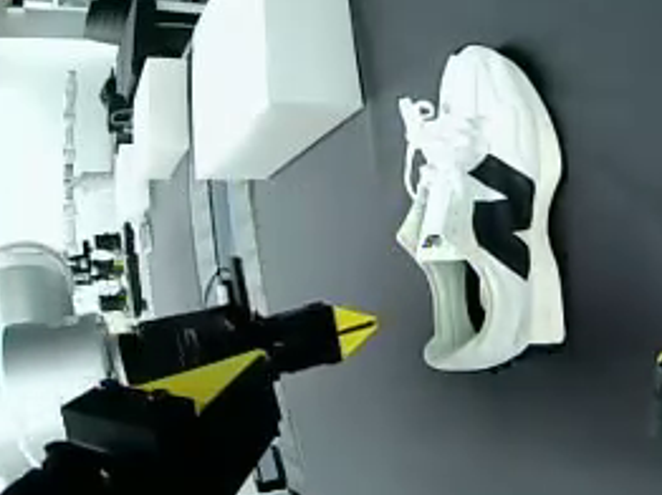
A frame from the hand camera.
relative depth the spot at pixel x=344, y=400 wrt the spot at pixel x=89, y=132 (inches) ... -136.1
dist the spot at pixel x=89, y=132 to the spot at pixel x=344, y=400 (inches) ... 167.7
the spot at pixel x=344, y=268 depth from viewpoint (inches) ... 30.8
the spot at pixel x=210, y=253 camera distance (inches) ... 59.0
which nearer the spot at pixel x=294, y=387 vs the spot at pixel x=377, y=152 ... spot at pixel x=377, y=152
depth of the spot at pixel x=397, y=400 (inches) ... 27.6
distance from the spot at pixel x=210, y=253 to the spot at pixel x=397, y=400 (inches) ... 36.4
